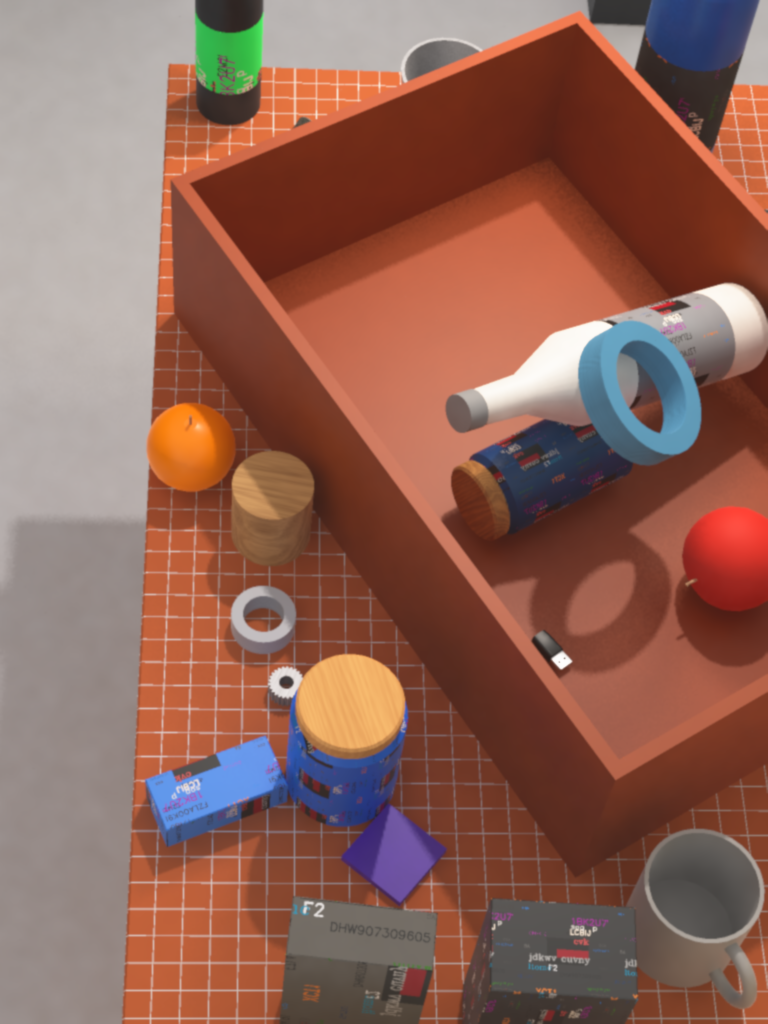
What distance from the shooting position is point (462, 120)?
1.70 metres

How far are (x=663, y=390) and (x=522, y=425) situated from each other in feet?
0.55

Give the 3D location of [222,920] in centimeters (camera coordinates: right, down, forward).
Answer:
(-11.5, 29.2, 140.4)

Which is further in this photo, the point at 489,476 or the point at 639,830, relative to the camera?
the point at 489,476

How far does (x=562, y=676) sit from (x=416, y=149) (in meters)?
0.48

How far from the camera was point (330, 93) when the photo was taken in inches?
72.70

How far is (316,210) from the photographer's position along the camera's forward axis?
167.6 centimetres

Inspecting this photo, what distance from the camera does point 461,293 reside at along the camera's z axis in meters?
1.73

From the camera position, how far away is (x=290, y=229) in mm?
1676

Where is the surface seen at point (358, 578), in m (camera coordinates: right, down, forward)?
(-0.020, 0.053, 1.565)

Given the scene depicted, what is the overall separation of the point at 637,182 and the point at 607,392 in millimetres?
333

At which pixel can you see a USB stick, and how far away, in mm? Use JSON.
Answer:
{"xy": [551, 650], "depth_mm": 1527}

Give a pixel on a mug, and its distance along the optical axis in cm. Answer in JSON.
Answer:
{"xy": [700, 905], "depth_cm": 143.3}

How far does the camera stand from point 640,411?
5.480 feet

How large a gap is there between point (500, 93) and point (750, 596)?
1.628ft

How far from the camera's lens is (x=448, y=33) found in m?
2.77

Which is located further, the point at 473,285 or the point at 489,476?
the point at 473,285

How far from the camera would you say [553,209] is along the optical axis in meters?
1.78

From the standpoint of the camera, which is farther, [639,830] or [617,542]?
[617,542]
